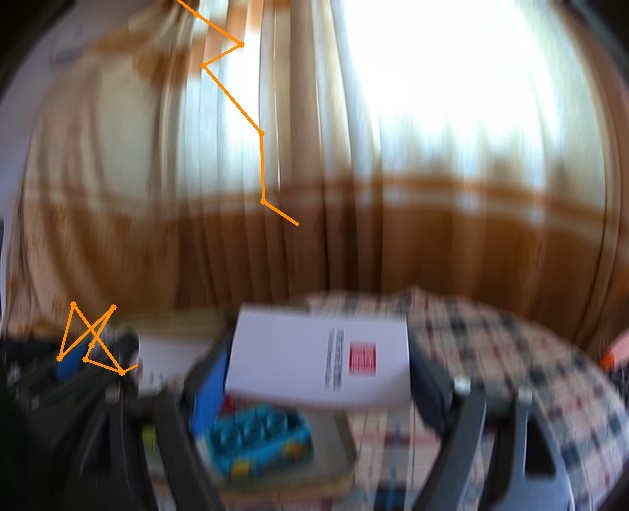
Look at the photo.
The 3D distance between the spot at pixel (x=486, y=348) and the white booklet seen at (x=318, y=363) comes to 24.9 centimeters.
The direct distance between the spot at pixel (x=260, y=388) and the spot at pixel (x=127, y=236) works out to 105.9 centimeters.
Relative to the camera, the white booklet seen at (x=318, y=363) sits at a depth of 9.1 centimeters.
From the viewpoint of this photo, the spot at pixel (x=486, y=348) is 22.6 centimeters away.
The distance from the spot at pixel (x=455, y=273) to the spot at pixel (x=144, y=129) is 132.5 centimeters.
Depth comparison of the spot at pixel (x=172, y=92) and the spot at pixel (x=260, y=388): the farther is the spot at pixel (x=172, y=92).
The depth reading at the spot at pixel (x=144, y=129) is 76.5 centimeters.
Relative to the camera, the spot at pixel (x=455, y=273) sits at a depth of 43.6 centimeters.
